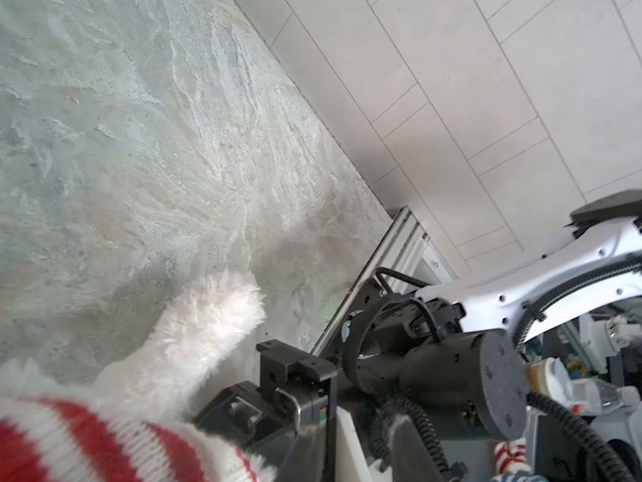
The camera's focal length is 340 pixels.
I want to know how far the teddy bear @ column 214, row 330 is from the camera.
~193 mm.
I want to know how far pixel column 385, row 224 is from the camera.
~666 mm.
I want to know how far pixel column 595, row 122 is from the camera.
~472 mm.
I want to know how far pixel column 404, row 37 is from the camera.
~556 mm.
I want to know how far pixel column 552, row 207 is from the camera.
~571 mm.
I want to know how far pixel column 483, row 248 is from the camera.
~692 mm.
